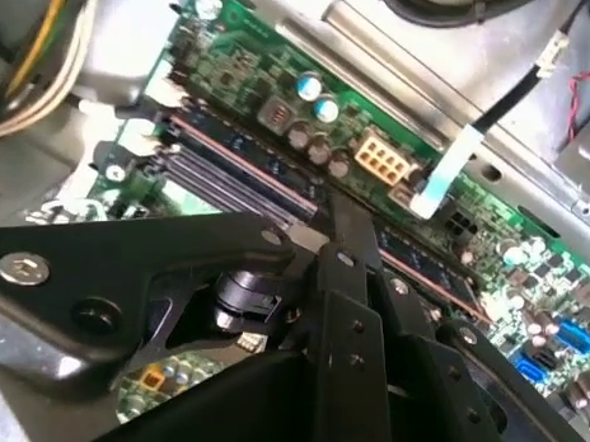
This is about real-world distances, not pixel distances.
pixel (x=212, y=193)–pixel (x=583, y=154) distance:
14.3 cm.
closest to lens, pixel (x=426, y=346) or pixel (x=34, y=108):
Pixel (x=426, y=346).
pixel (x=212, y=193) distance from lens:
19.7 cm.
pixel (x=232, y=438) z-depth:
6.7 cm.
